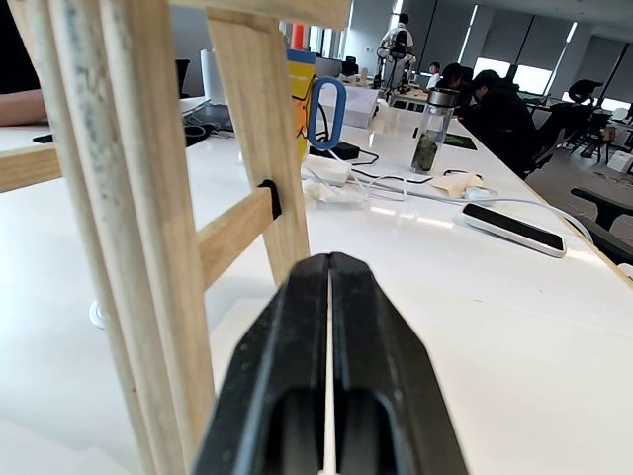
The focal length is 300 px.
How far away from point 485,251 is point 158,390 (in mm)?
428

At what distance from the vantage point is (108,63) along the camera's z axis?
76mm

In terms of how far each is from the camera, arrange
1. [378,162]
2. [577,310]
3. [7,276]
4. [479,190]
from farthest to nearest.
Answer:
[378,162] > [479,190] > [577,310] > [7,276]

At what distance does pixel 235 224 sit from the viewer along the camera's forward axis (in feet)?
0.537

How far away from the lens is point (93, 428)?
169 mm

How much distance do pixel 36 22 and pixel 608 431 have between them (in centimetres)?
36.4

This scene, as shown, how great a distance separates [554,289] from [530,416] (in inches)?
8.43

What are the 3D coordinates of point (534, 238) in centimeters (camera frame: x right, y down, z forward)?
(32.5, -1.9, 45.9)

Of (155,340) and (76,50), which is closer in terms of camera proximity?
(76,50)

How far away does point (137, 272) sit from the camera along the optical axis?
0.100 metres

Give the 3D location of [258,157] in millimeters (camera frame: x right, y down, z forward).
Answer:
(-41, -61, 196)

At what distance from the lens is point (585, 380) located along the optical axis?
0.817 feet

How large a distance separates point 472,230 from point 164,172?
0.488 m

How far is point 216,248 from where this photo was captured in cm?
14.7

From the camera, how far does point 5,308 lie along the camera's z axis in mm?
231

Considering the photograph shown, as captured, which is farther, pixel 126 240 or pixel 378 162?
pixel 378 162

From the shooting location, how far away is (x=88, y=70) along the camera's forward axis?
7.7 centimetres

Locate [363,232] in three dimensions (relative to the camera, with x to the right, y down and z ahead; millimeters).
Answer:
(60, -28, 428)

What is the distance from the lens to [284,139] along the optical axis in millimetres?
183

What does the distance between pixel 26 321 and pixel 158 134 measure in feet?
0.785

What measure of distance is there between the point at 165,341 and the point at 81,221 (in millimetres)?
49

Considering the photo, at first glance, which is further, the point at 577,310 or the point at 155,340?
the point at 577,310

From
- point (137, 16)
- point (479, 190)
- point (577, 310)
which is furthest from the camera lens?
point (479, 190)
